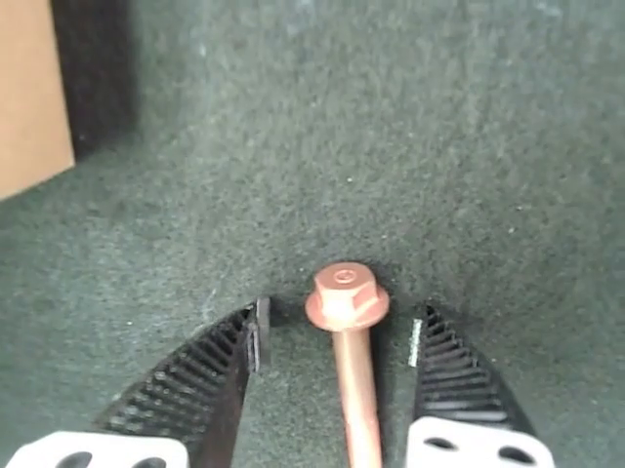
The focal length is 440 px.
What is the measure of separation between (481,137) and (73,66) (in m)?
0.106

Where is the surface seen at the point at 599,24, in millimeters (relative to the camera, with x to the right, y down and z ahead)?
(68, -46, 101)

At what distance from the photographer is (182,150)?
0.398ft

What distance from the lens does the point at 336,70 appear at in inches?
4.32

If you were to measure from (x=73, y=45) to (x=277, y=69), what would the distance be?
2.04 inches

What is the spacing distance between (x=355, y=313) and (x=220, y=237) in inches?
1.77

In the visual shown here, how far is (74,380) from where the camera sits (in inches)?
6.18

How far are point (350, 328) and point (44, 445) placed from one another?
0.075 meters

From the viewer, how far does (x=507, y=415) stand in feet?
0.265

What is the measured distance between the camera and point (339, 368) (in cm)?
13.2

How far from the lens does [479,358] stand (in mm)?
96

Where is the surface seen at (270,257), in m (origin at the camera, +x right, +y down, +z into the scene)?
(-0.010, 0.009, 0.133)

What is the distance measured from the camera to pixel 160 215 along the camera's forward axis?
0.129 m

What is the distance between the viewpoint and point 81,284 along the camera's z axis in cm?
14.1

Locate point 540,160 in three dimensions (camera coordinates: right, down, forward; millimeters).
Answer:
(61, -17, 115)

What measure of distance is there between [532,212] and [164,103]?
102 mm

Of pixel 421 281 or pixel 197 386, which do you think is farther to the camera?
pixel 421 281

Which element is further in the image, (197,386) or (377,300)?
(377,300)

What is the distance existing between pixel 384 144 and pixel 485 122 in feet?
0.083

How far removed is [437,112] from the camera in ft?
0.366

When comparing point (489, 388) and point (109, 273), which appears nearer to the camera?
point (489, 388)
